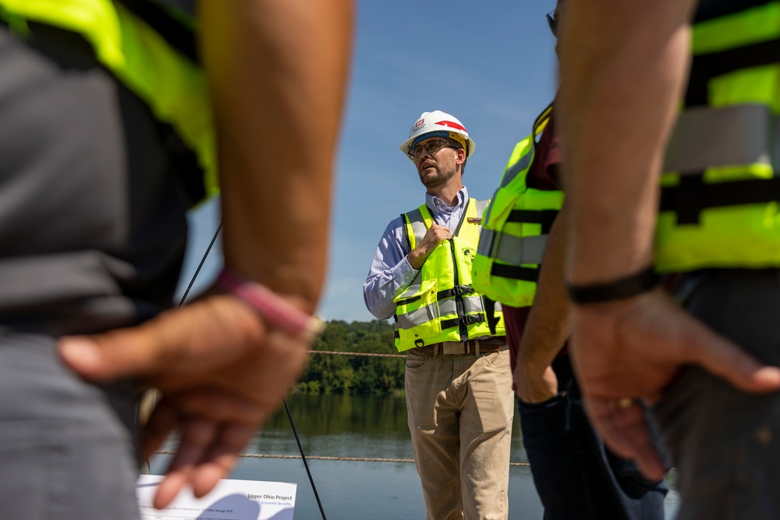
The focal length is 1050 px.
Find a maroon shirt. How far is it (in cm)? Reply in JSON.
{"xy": [534, 180], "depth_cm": 239.2}
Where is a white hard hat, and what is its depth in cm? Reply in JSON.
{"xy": [438, 130], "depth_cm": 440.2}
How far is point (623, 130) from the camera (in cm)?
170.7
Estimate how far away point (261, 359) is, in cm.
171.1
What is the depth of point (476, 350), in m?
3.921
